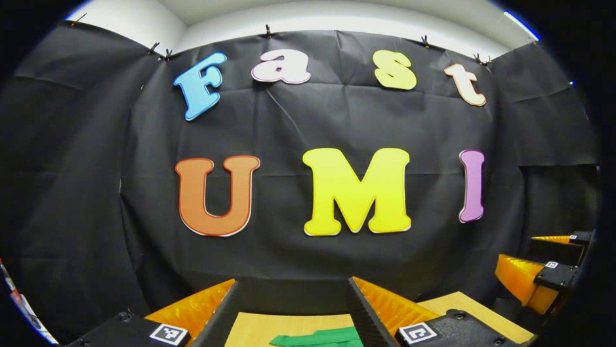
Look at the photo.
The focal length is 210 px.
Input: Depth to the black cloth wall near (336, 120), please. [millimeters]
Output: approximately 663 millimetres
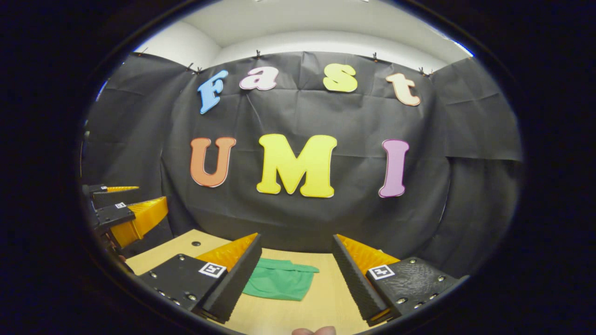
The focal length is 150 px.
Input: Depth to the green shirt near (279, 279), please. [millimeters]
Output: approximately 411 millimetres
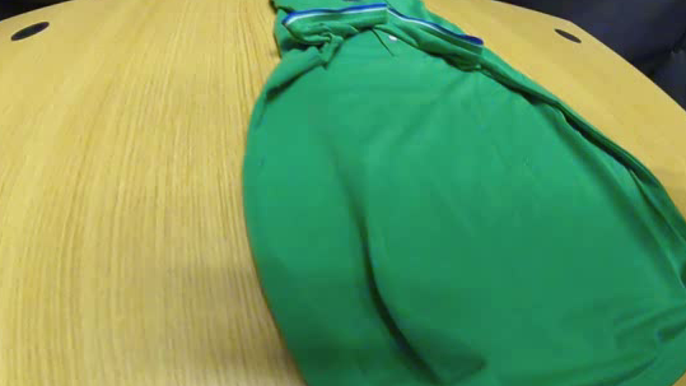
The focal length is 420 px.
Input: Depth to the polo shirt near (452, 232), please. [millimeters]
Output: approximately 199 millimetres
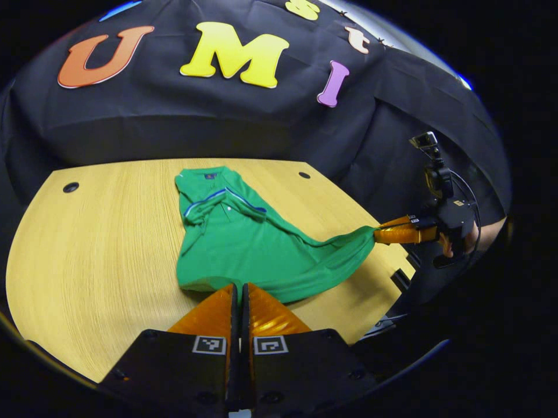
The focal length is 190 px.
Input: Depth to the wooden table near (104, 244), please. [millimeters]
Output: approximately 210 millimetres
